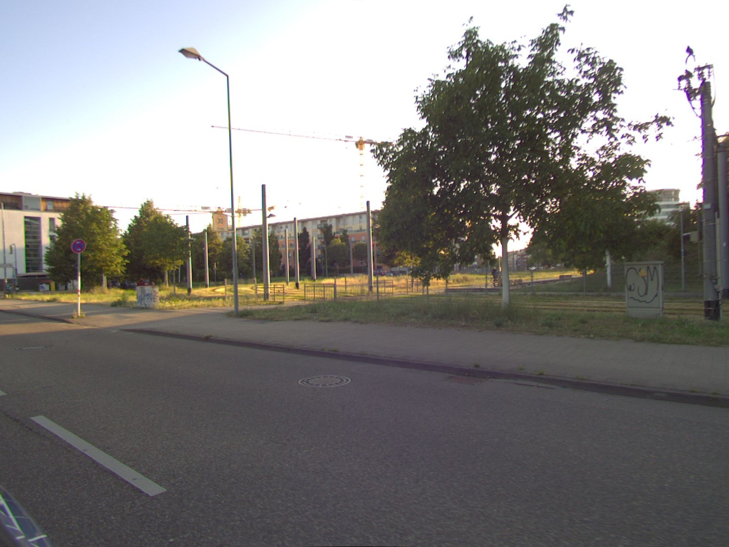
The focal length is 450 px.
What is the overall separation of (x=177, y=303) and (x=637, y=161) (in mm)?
19488

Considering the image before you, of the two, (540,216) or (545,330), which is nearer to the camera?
(545,330)

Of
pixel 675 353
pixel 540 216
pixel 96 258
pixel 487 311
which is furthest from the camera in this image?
pixel 96 258

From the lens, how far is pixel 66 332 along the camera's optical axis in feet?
47.0

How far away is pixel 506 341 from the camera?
9140 mm

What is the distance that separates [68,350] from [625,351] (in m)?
11.5

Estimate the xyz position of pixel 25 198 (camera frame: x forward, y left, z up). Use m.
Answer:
(71.77, 53.83, 11.48)

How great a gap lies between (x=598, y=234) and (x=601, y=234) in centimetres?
11

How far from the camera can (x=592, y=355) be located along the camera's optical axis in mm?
7594

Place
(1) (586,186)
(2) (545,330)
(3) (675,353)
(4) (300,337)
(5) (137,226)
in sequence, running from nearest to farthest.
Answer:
(3) (675,353) → (2) (545,330) → (4) (300,337) → (1) (586,186) → (5) (137,226)

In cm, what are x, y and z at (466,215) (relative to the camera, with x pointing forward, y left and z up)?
(1319, -295, 163)

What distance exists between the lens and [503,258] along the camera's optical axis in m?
13.2

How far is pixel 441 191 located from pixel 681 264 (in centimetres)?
2395

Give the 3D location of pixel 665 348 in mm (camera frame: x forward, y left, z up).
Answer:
(7754, -5117, -1245)

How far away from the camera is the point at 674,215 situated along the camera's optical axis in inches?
1025

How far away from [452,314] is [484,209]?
3.44 m

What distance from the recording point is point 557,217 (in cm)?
1143

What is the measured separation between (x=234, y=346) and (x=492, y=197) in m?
7.29

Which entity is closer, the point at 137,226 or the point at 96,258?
the point at 96,258

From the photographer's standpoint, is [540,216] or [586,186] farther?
[540,216]

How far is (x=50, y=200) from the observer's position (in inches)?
2936

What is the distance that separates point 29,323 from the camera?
18.1 m

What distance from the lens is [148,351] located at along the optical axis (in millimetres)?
9946
